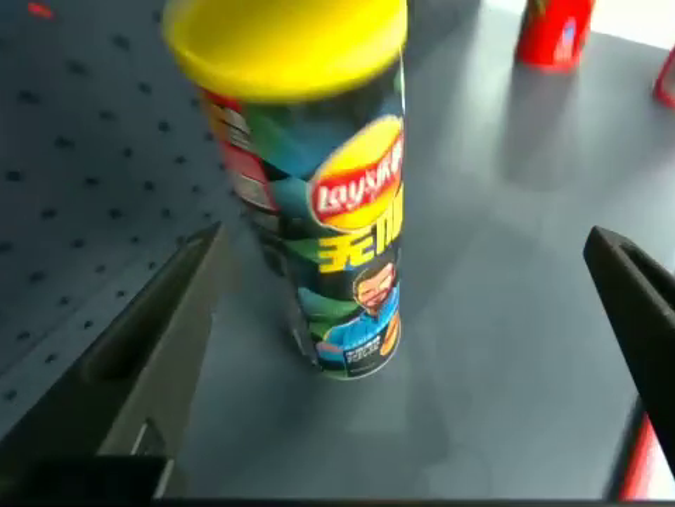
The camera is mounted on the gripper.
Which is at a greater distance from the camera, the can @ (x=335, y=240) or the point at (x=521, y=137)? -> point at (x=521, y=137)
Give an estimate of the distance between the can @ (x=335, y=240) and the point at (x=521, y=137). Report lengths in cm. Number only. -> 30.0
Determine the distance from the point at (x=432, y=254) to the point at (x=193, y=20). Report lengths in cm. Number only. -> 23.8
How far into the scene is the point at (x=193, y=20), counting from the camera? Report lengths in cm. Number only. -> 13.6
What distance separates the point at (x=432, y=254) from the camera? Report lengths in cm. Number only. -> 33.5
